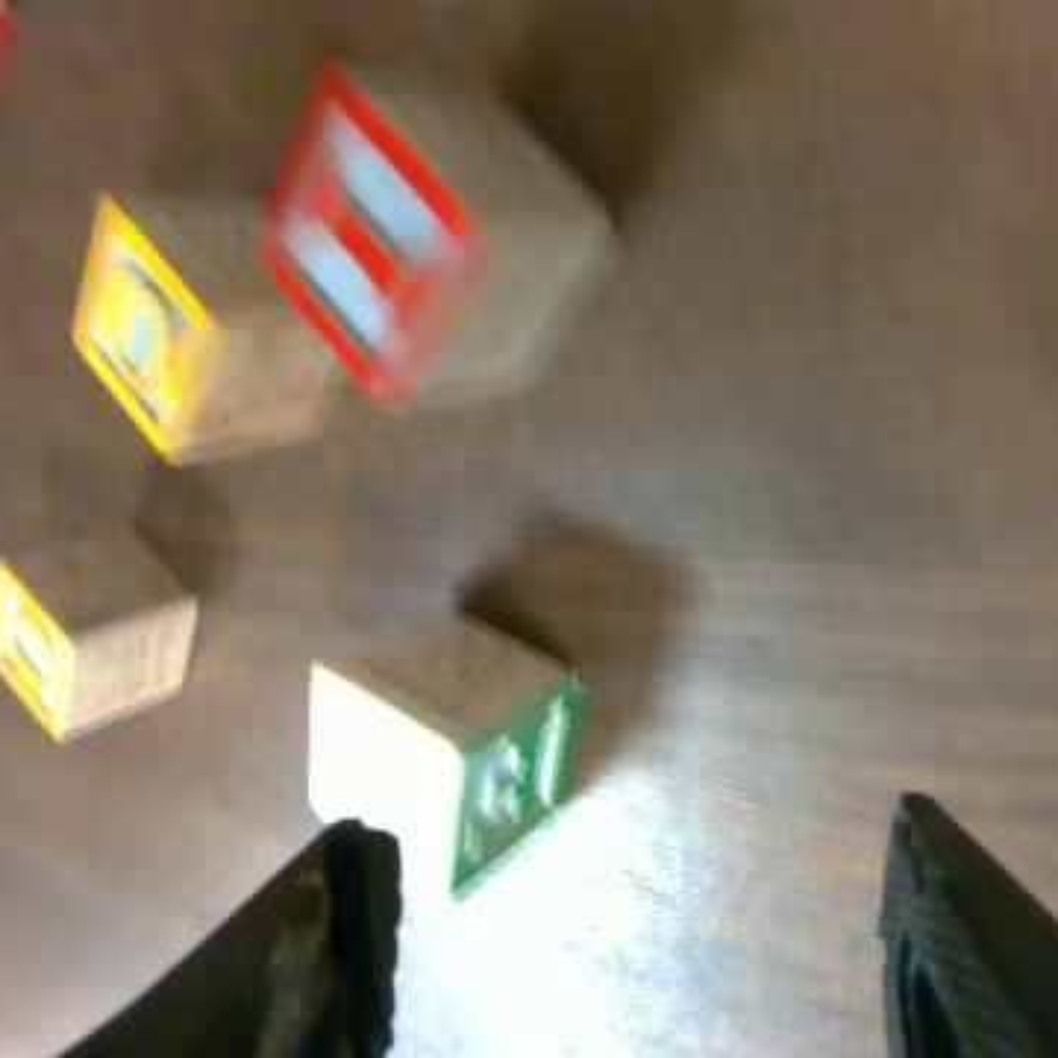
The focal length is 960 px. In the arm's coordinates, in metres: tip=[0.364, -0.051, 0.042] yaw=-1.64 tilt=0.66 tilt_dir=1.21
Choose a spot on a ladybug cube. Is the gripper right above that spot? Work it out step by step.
Ladybug cube: at (439, 239)
Going straight down, the gripper lands at: (815, 693)
Gap right in the image ≈ -0.037 m
Gap up in the image ≈ 0.061 m
Image right, in the arm's axes = (cos(yaw), sin(yaw)) = (cos(-1.64), sin(-1.64)) = (-0.069, -0.998)
Image up, in the arm's axes = (-sin(yaw), cos(yaw)) = (0.998, -0.069)
Move = gap right × image right + gap up × image up = -0.037 × (-0.069, -0.998) + 0.061 × (0.998, -0.069) = (0.063, 0.033) m
New position = tip + move = (0.364, -0.051) + (0.063, 0.033) = (0.427, -0.018) m
Length of the move = √(0.063² + 0.033²) = 0.071 m
Lined up (within 0.02 m)? 0.071 ≥ 0.02, so no
